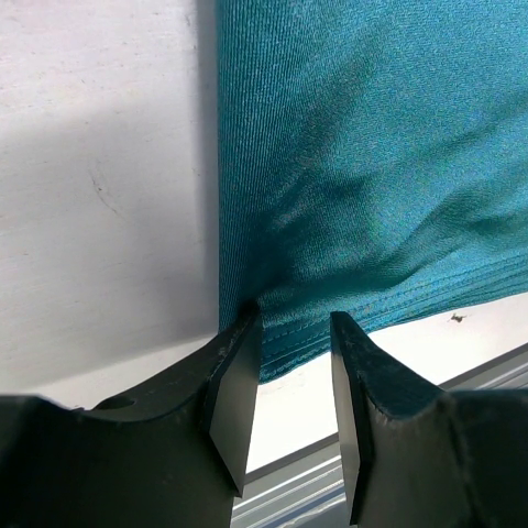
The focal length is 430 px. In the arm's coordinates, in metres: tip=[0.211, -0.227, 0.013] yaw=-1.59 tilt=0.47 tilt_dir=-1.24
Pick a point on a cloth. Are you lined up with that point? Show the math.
Cloth: pixel (431, 156)
Spot straight below the gripper: (286, 304)
Error right in the image ≈ 0.052 m
Error up in the image ≈ 0.047 m
Image right, in the arm's axes = (cos(yaw), sin(yaw)) = (cos(-1.59), sin(-1.59)) = (-0.019, -1.000)
Image up, in the arm's axes = (-sin(yaw), cos(yaw)) = (1.000, -0.019)
Move = error right × image right + error up × image up = 0.052 × (-0.019, -1.000) + 0.047 × (1.000, -0.019) = (0.046, -0.053) m
Target = tip + move = (0.211, -0.227) + (0.046, -0.053) = (0.257, -0.280) m
Distance to move = √(0.046² + (-0.053)²) = 0.070 m
Lined up (within 0.02 m)? 0.070 ≥ 0.02, so no
